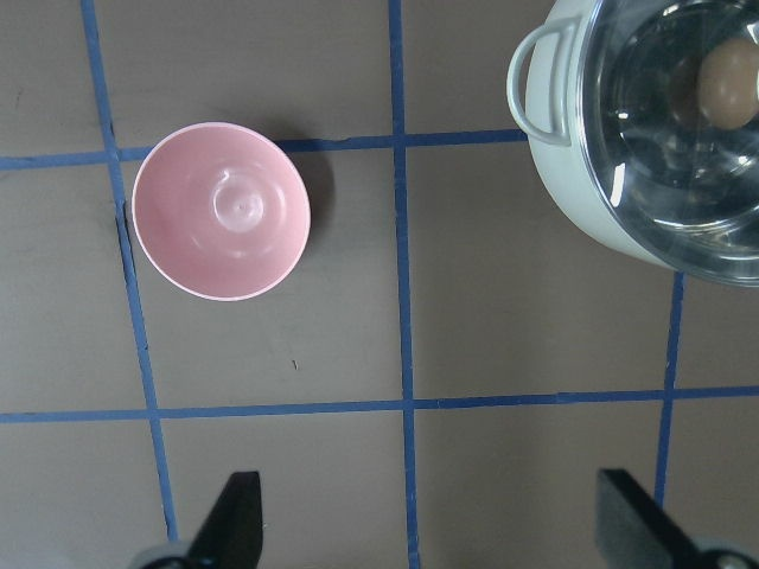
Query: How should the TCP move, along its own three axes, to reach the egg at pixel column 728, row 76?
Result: right 21.7 cm, up 17.5 cm, forward 22.0 cm
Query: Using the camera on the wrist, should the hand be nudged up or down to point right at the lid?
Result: up
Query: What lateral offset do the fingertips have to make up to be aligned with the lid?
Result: right 19.1 cm
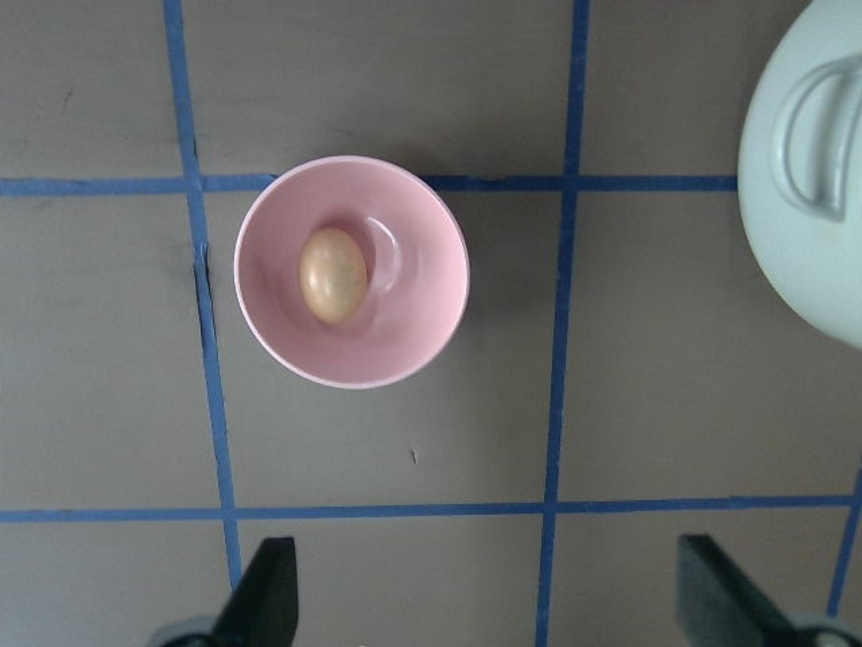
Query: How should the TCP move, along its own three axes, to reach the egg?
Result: left 7.3 cm, up 6.6 cm, forward 22.1 cm
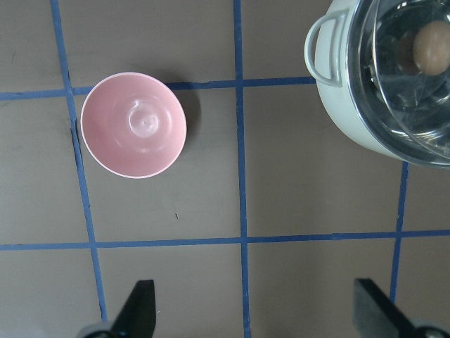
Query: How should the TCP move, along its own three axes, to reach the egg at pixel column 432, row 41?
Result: right 21.8 cm, up 17.9 cm, forward 22.1 cm
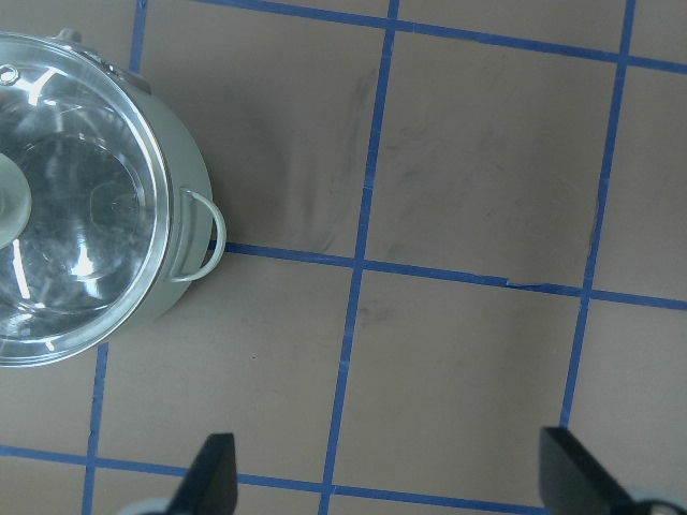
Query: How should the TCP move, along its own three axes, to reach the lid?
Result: left 23.9 cm, up 8.5 cm, forward 27.7 cm
